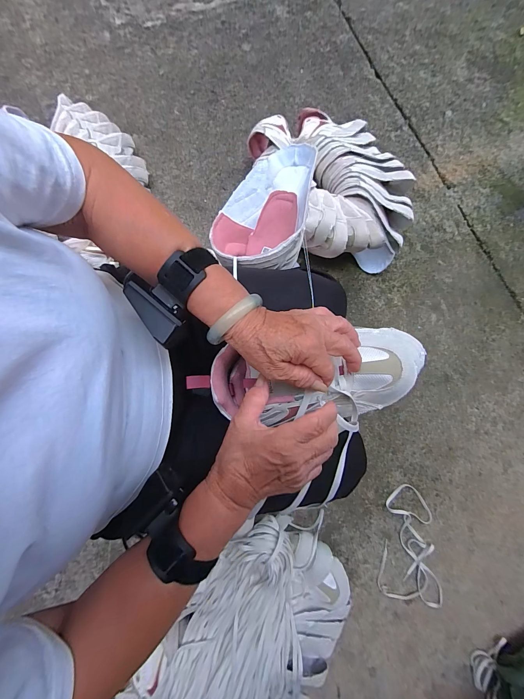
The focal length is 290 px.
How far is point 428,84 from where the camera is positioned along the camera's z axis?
3.350 feet

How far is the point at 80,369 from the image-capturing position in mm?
216

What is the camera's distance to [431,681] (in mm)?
702

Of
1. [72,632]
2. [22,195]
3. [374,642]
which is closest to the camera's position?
[22,195]

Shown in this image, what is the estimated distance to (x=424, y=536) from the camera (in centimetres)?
74.8

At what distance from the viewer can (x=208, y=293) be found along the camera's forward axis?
0.263 meters

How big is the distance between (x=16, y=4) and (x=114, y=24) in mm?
385

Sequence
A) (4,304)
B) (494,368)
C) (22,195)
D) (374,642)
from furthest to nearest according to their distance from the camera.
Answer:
(494,368)
(374,642)
(22,195)
(4,304)

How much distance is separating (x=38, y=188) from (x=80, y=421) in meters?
0.173

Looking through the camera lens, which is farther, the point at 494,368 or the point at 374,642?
the point at 494,368

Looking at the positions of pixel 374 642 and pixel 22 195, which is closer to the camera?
pixel 22 195

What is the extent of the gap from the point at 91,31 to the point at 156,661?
6.162 feet

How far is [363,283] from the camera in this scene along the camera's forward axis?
2.905ft

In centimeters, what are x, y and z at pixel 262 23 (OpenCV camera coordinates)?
(0.4, -118.4, 105.1)

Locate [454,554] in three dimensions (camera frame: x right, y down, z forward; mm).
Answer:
(498, 530, 748)

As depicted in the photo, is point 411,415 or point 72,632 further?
point 411,415

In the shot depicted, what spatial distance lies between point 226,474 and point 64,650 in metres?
0.168

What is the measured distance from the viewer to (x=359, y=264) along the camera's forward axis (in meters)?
0.884

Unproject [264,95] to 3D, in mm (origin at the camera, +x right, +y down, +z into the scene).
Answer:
(9, -880, 1002)

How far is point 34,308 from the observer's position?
191 millimetres

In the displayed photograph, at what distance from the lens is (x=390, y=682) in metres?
0.694

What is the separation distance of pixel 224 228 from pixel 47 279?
350 mm

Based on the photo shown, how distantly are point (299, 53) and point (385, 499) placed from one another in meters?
1.502
